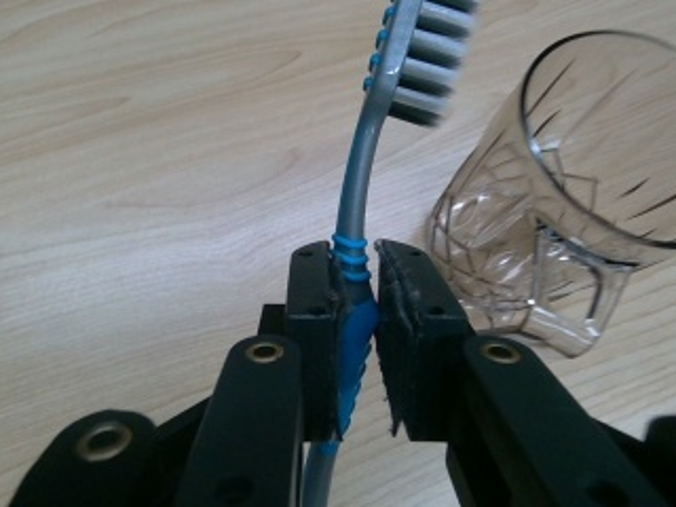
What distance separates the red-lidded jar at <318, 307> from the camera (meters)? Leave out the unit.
Not found.
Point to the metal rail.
Not in this picture.
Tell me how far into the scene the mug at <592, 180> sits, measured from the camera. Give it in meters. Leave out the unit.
0.209
